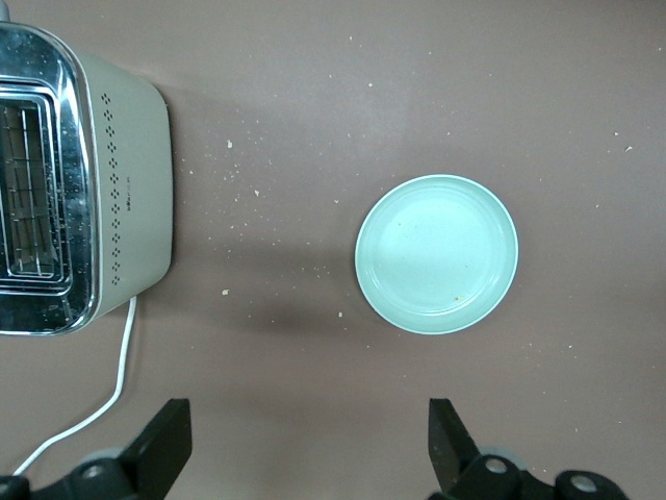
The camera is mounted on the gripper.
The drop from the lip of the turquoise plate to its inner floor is 1.6 centimetres.
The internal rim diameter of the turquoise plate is 19.0 centimetres.
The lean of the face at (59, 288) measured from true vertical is 87°.
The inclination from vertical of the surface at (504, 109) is 90°.
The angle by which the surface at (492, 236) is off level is 16°.
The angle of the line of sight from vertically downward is 11°.
